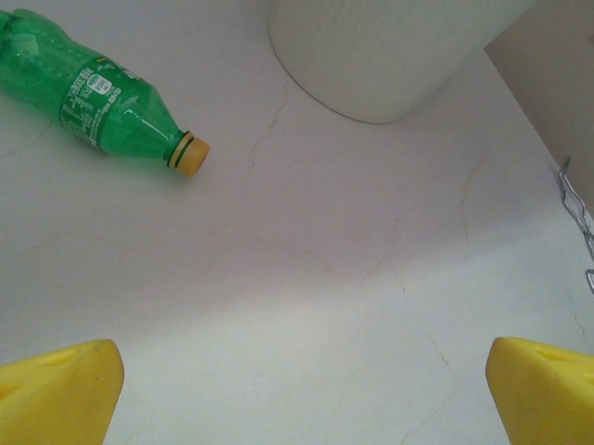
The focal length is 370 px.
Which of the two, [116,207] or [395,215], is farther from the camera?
[395,215]

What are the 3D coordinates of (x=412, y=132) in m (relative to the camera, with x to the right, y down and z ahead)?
(0.149, -0.116, 0.470)

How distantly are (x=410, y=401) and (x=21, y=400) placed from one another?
0.305 meters

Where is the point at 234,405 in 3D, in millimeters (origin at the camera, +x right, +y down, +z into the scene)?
(-43, 125, 247)

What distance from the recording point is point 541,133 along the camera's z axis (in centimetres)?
68.0

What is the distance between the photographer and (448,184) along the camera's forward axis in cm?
45.5

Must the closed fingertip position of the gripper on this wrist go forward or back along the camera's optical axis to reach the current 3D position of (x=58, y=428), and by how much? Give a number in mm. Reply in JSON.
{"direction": "back", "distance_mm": 22}

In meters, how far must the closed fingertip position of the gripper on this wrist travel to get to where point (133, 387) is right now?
0.184

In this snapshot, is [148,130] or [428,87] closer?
[148,130]

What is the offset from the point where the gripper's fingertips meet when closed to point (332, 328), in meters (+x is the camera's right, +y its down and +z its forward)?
(0.028, 0.054, 0.210)

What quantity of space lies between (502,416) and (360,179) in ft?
1.044

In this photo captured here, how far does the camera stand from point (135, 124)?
0.250 m

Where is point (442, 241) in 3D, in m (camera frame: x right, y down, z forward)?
(0.161, 0.022, 0.406)

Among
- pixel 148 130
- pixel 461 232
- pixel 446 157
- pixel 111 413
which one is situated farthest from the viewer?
pixel 446 157

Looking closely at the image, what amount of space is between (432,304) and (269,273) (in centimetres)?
17.3

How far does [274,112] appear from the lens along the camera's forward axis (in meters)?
0.382

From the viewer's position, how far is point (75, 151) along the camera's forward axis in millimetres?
276

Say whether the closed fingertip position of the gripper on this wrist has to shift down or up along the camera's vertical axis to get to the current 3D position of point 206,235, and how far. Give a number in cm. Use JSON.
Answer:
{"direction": "up", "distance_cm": 2.4}

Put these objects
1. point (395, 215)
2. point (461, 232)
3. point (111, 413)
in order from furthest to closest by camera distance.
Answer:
1. point (461, 232)
2. point (395, 215)
3. point (111, 413)

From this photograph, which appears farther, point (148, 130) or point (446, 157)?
point (446, 157)

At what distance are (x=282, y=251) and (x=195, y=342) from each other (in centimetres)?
10.3

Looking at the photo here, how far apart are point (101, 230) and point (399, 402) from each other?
0.270 metres

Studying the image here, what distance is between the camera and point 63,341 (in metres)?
0.222

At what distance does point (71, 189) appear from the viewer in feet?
0.861

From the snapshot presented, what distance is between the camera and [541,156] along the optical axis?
0.596m

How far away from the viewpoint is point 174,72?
34.9cm
